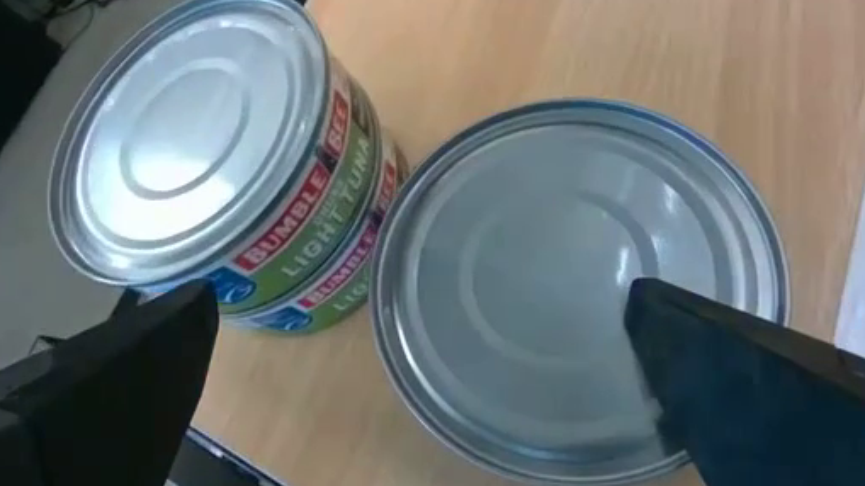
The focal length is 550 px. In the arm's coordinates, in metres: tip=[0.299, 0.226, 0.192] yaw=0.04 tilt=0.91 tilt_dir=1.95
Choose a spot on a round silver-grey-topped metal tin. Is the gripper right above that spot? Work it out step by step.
Round silver-grey-topped metal tin: at (578, 197)
Going straight down, the gripper lands at: (439, 312)
Error right in the picture ≈ 0.032 m
Error up in the picture ≈ 0.020 m
Picture right, in the arm's axes = (cos(yaw), sin(yaw)) = (cos(0.04), sin(0.04)) = (0.999, 0.040)
Picture up, in the arm's axes = (-sin(yaw), cos(yaw)) = (-0.040, 0.999)
Move = error right × picture right + error up × picture up = 0.032 × (0.999, 0.040) + 0.020 × (-0.040, 0.999) = (0.031, 0.021) m
New position = tip + move = (0.299, 0.226) + (0.031, 0.021) = (0.330, 0.247) m
Distance to move = √(0.031² + 0.021²) = 0.037 m
Lined up (within 0.02 m)? 0.037 ≥ 0.02, so no
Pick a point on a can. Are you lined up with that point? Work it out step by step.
Can: at (214, 165)
Going straight down, the gripper lands at: (439, 312)
Error right in the picture ≈ -0.040 m
Error up in the picture ≈ 0.030 m
Picture right, in the arm's axes = (cos(yaw), sin(yaw)) = (cos(0.04), sin(0.04)) = (0.999, 0.040)
Picture up, in the arm's axes = (-sin(yaw), cos(yaw)) = (-0.040, 0.999)
Move = error right × picture right + error up × picture up = -0.040 × (0.999, 0.040) + 0.030 × (-0.040, 0.999) = (-0.041, 0.028) m
New position = tip + move = (0.299, 0.226) + (-0.041, 0.028) = (0.258, 0.254) m
Distance to move = √((-0.041)² + 0.028²) = 0.050 m
Lined up (within 0.02 m)? 0.050 ≥ 0.02, so no
